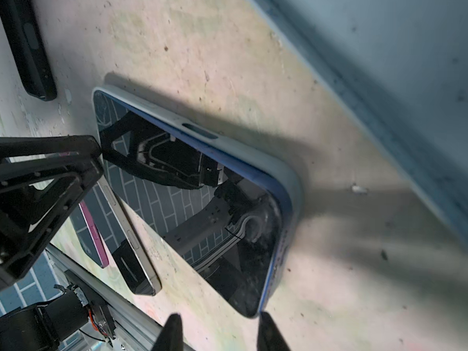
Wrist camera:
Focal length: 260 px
Only counting the approach direction, the phone at (215, 195) is forward of the fingertip plane by 30 millimetres.
In the eye-in-hand camera, the up/down gap between the gripper's aim and the phone at (215, 195) is 33 millimetres up.
